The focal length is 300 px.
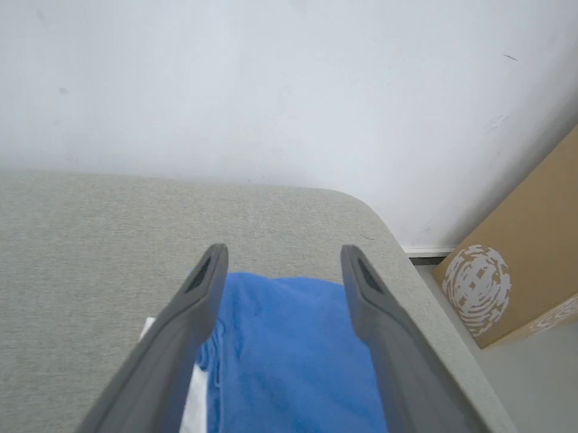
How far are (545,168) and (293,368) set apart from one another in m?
0.71

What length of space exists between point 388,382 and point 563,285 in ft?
2.39

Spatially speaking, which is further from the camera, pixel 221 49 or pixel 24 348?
pixel 221 49

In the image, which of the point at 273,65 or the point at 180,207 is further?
the point at 273,65

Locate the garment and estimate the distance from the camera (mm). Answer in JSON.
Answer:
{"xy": [286, 355], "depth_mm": 187}

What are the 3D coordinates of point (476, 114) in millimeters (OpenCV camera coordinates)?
(357, -195, 563)

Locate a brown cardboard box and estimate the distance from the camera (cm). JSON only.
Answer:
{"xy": [563, 240], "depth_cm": 57.5}

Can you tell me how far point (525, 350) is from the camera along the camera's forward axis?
0.79 meters

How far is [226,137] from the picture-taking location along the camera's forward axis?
0.48 meters

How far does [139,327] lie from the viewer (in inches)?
8.64

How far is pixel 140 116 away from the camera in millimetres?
428

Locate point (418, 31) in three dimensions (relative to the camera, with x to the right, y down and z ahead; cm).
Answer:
(19.0, -27.4, 43.3)

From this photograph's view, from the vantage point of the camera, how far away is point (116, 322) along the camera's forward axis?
0.22 metres

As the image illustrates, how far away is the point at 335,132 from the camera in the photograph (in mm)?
524

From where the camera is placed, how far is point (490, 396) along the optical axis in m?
0.28

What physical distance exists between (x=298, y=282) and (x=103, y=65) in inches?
14.74

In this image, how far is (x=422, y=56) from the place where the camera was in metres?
0.46

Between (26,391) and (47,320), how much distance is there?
0.155ft

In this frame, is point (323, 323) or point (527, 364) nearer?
point (323, 323)
